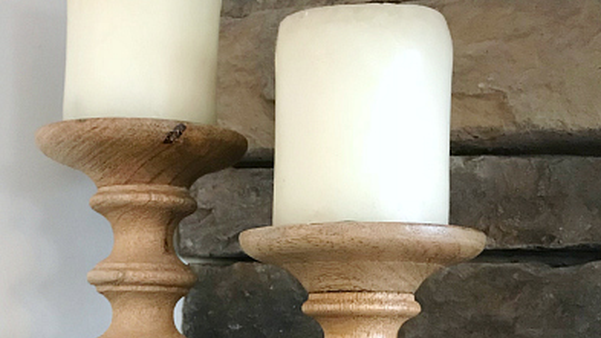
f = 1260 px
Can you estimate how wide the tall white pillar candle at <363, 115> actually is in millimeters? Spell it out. seventy-four millimetres
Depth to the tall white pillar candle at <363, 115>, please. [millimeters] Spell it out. five hundred forty-three millimetres
